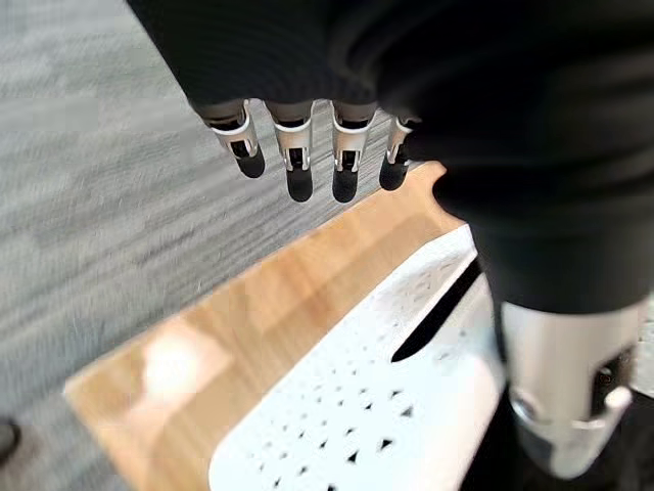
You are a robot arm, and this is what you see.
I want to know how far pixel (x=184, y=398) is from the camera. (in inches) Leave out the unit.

6

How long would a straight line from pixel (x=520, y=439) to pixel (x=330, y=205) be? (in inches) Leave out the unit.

27

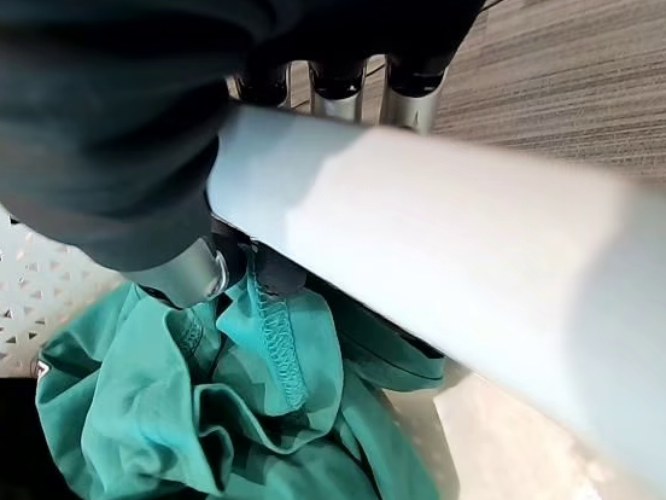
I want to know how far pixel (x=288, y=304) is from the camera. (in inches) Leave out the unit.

5

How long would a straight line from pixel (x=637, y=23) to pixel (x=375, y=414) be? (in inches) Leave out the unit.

31

